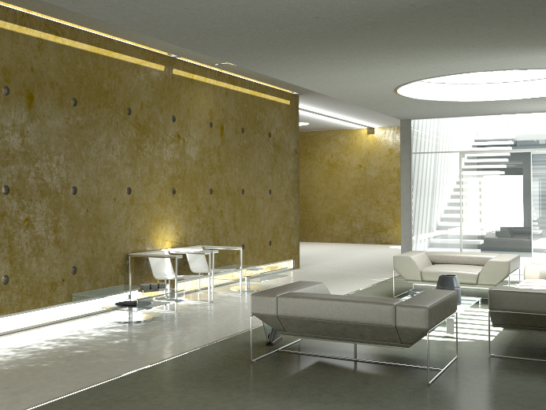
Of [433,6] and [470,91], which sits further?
[470,91]

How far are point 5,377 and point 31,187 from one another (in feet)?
8.09

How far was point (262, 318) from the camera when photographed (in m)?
5.84

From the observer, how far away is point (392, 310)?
5.32 meters

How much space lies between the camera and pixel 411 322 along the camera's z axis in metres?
5.25

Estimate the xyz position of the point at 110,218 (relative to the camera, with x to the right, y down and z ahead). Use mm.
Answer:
(-1962, 158, 8357)

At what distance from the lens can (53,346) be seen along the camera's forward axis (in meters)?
6.39

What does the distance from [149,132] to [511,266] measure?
16.2 feet

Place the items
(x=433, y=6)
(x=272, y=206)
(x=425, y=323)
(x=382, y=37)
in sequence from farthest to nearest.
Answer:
(x=272, y=206) > (x=382, y=37) > (x=425, y=323) > (x=433, y=6)

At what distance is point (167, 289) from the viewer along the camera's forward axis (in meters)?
8.01

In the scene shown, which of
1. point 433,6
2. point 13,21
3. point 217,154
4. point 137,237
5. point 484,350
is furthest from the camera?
point 217,154

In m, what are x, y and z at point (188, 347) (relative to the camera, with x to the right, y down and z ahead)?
(-0.78, 1.30, 6.42)

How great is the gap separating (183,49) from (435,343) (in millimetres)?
4864

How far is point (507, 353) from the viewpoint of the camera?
6294mm

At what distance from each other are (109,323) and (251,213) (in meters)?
4.48

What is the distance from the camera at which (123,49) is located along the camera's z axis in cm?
855

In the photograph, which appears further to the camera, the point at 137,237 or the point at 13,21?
the point at 137,237

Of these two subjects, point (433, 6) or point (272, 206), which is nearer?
point (433, 6)

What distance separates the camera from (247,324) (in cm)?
757

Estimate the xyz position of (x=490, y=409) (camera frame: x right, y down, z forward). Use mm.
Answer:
(1404, 1322, 4660)

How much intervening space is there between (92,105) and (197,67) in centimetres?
244

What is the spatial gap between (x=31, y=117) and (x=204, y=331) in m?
2.87

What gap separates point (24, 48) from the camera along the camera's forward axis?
7083 millimetres
